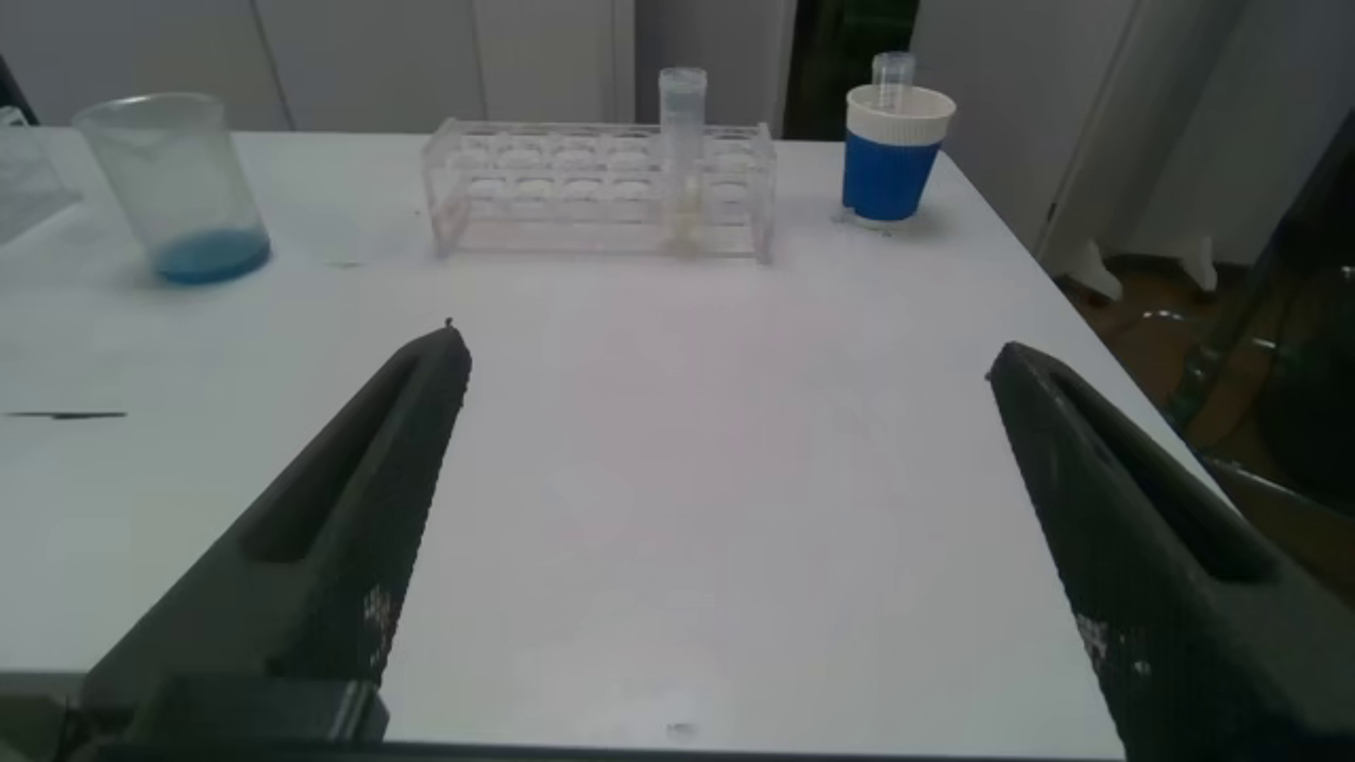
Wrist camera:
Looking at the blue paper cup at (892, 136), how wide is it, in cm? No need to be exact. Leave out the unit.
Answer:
6
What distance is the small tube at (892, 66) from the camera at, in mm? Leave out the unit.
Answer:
515
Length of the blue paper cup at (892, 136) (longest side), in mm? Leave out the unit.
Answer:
91
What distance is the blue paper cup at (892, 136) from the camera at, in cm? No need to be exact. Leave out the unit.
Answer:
49
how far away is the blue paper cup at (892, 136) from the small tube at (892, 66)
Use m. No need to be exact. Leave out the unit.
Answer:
0.07
